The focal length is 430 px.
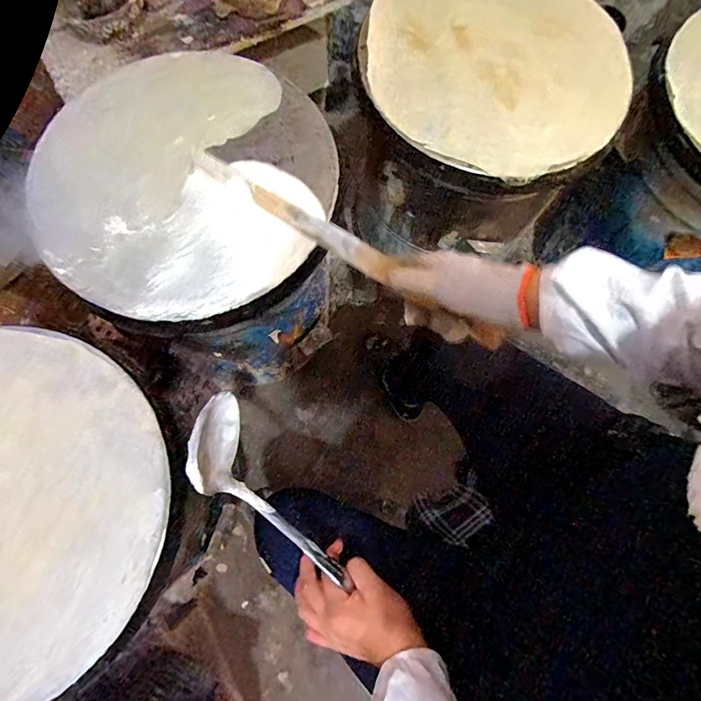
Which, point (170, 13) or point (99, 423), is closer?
point (99, 423)

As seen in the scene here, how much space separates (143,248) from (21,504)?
307mm

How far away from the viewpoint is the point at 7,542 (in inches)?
17.15

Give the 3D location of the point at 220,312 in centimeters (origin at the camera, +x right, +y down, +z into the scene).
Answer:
(-15.3, -4.5, 50.6)

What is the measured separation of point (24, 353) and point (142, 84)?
1.271 feet

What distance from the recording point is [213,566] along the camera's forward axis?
3.419ft

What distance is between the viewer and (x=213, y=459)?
43.0 cm

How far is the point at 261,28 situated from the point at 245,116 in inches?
9.60

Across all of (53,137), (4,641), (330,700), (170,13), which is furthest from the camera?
(330,700)

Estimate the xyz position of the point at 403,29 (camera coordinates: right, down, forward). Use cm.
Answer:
(7.5, -45.8, 61.5)

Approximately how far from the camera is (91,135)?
56.8cm

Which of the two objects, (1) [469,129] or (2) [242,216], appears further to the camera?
(1) [469,129]

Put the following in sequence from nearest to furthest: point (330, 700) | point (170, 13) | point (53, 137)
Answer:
point (53, 137), point (170, 13), point (330, 700)

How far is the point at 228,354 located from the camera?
27.98 inches

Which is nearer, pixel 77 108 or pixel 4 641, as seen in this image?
pixel 4 641

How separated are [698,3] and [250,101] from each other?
50.37 inches

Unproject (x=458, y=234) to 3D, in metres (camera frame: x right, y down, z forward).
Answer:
(0.185, -0.199, 0.737)

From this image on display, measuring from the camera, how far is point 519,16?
24.26 inches

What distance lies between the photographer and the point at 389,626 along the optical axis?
1.395 feet

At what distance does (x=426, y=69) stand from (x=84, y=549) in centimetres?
72.0

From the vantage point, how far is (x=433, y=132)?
1.871 ft

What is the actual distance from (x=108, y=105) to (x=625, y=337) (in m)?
0.675

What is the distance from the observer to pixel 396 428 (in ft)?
3.741
